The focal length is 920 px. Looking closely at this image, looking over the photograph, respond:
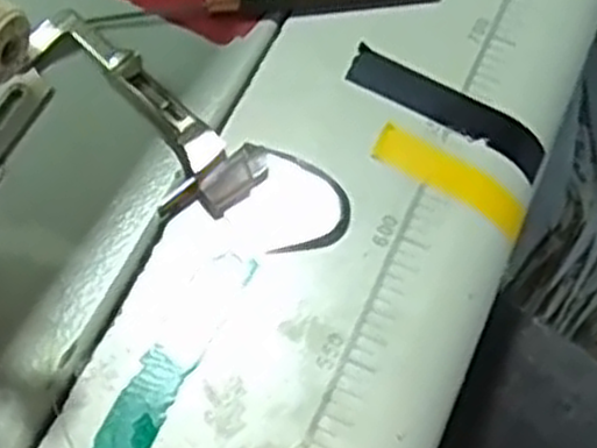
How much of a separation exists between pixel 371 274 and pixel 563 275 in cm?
51.9

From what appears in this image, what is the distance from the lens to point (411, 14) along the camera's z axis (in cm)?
36.7

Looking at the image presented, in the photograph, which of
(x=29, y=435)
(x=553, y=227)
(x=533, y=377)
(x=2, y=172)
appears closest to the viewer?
(x=29, y=435)

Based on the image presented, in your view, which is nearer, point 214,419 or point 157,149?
point 214,419

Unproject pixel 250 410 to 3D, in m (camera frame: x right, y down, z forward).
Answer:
(-0.015, 0.059, 0.292)

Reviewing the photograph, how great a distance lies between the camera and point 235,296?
309mm

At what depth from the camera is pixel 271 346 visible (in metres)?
0.301

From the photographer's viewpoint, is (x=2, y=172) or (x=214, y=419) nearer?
(x=214, y=419)

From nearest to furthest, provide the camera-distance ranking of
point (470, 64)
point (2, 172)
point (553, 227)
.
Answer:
point (2, 172)
point (470, 64)
point (553, 227)

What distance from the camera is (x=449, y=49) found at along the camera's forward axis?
1.195 ft

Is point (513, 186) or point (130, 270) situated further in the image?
point (513, 186)

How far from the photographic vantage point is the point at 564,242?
75.9 centimetres

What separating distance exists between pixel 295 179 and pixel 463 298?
0.072m

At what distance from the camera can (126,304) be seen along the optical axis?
0.308 meters

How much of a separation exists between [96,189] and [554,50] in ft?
0.632

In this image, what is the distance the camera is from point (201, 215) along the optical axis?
0.322 meters

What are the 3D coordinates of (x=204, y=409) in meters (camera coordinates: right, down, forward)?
(-0.030, 0.059, 0.291)

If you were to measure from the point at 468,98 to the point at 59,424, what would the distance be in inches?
7.54

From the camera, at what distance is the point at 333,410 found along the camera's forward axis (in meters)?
0.294

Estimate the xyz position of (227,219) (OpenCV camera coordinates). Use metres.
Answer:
(-0.025, -0.002, 0.322)

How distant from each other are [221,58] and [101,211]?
7.9 centimetres

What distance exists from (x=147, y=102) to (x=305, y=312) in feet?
0.317

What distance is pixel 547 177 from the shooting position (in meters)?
0.733
